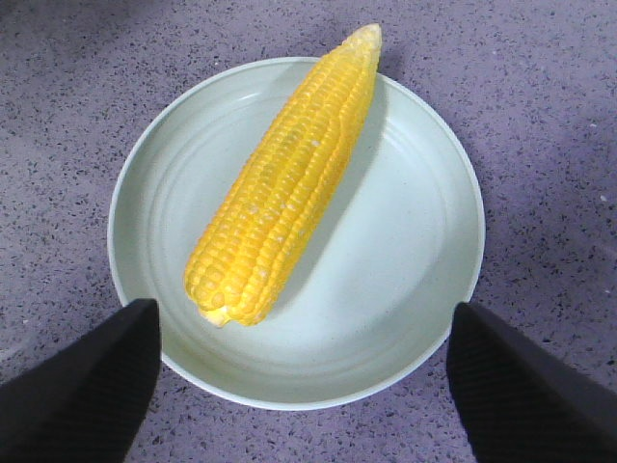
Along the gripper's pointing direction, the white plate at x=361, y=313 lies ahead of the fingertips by 11.4cm.
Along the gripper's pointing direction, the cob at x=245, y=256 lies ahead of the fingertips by 9.3cm.
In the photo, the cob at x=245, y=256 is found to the left of the gripper.
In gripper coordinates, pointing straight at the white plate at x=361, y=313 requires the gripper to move down.
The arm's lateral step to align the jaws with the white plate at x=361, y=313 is 3.0cm to the right.
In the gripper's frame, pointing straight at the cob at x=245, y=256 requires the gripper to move down.
